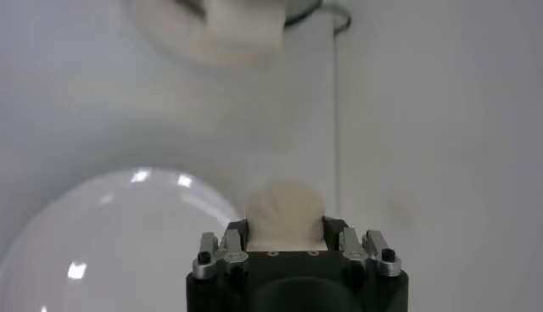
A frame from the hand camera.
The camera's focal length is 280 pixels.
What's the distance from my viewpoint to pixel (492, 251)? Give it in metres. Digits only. 0.300
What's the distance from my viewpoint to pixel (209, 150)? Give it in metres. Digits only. 0.449
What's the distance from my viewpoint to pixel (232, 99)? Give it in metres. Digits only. 0.470
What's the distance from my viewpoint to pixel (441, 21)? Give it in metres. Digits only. 0.373
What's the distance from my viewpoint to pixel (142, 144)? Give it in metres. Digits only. 0.406
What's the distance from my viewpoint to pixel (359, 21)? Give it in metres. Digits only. 0.531
